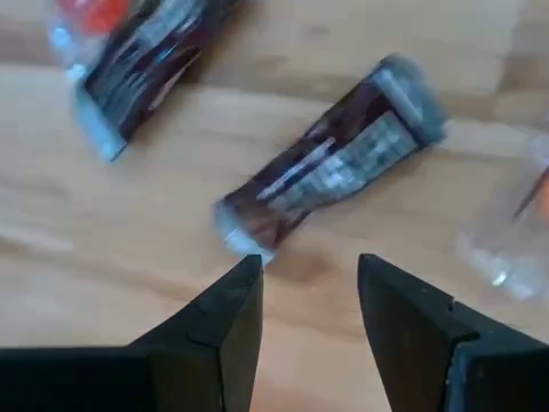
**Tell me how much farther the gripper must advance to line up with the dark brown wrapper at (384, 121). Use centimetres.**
2.0 cm more.

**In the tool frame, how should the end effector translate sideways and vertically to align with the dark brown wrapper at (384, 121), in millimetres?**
It's 21 mm right and 40 mm up in the gripper's frame.

